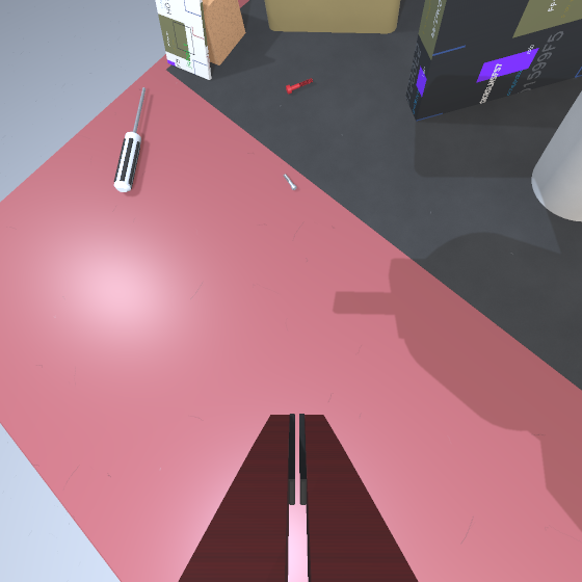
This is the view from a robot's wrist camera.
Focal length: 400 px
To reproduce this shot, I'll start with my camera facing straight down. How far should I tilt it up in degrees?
20°
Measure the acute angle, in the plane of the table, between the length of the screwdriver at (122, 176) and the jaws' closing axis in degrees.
87°
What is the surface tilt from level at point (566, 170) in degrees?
86°
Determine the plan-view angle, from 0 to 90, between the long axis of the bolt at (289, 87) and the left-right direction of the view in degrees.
22°
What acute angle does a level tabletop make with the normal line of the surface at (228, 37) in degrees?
0°
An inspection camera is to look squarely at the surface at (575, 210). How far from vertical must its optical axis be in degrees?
85°
